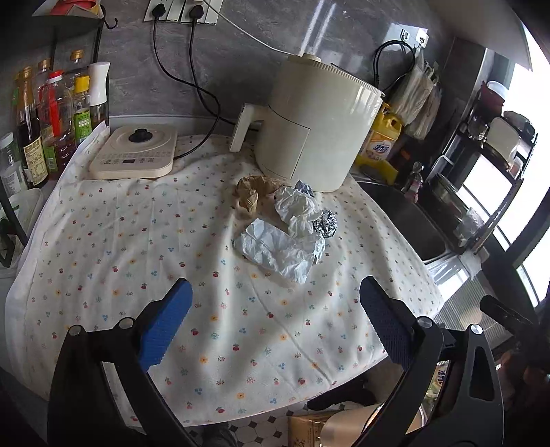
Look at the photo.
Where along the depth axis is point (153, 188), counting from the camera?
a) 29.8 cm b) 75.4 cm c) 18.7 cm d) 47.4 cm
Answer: a
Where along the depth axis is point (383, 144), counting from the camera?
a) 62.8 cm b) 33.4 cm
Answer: a
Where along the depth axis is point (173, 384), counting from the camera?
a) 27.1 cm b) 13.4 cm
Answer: b
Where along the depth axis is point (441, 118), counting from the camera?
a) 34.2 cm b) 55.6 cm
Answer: b
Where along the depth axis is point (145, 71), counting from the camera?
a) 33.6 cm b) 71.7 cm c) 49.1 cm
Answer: a
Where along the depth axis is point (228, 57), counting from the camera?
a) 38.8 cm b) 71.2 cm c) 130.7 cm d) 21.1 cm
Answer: a
